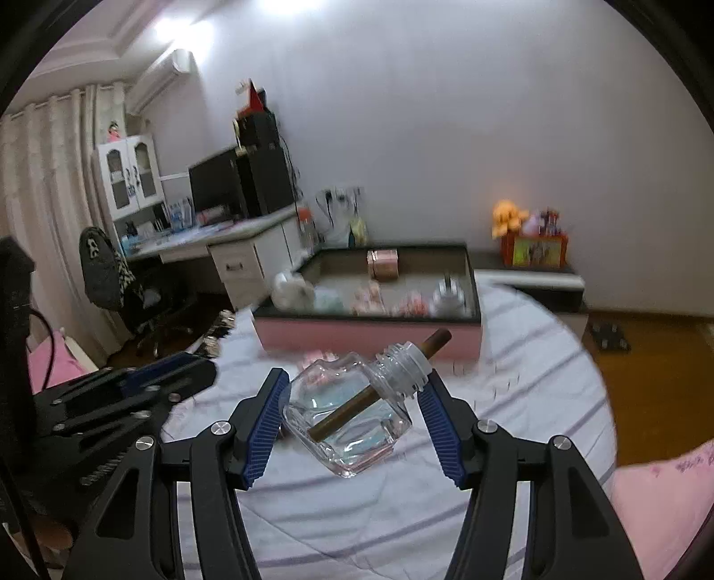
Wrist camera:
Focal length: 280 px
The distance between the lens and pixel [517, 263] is 1069 mm.
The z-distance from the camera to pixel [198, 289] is 2319 mm.
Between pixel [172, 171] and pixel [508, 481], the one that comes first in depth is pixel [508, 481].
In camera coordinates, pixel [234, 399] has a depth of 271 mm.
